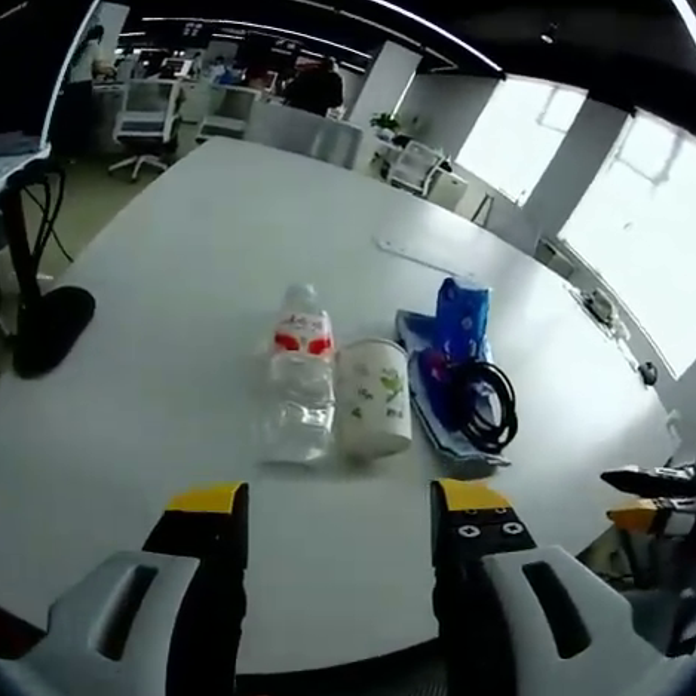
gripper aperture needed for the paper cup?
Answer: 5.4 cm
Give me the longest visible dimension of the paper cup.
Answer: 9.5 cm
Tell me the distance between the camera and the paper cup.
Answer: 24.0 cm
